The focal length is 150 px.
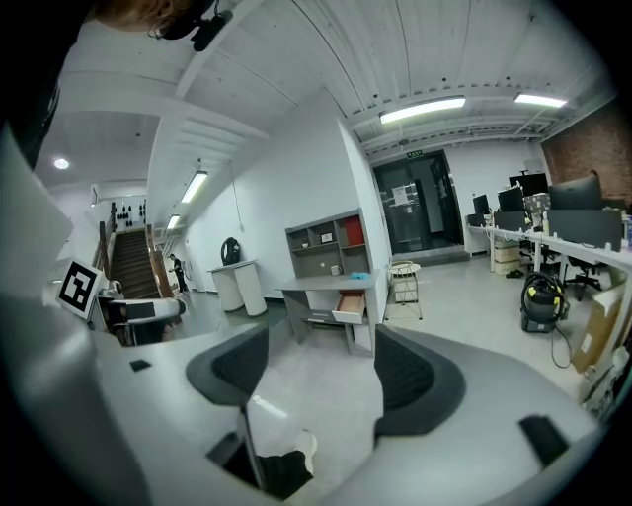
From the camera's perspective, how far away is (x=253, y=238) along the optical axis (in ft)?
7.530

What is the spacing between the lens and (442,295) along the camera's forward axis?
1763 mm

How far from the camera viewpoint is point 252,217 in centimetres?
221.8

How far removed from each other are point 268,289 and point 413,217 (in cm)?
379.9

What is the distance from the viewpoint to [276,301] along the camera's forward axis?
2374 mm

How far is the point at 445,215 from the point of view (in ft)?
10.671

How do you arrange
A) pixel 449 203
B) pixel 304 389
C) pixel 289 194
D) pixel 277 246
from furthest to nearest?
1. pixel 449 203
2. pixel 277 246
3. pixel 289 194
4. pixel 304 389

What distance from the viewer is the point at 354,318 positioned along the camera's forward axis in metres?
0.997

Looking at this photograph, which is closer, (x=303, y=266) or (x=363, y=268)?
(x=363, y=268)

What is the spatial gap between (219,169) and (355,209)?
9.532 ft

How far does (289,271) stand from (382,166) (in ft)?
12.055

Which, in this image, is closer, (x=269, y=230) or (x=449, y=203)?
(x=269, y=230)

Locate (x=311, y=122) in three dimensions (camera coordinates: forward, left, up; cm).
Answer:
(145.0, 9.7, 156.5)

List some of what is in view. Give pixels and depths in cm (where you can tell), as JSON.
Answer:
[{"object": "wire stool", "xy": [403, 282]}, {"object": "open drawer", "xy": [350, 308], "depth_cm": 110.4}]

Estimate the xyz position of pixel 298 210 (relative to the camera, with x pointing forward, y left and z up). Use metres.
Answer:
(1.757, 0.253, 0.502)

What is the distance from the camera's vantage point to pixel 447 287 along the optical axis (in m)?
1.944

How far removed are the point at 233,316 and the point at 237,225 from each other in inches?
61.02

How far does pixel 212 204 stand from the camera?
9.279 ft
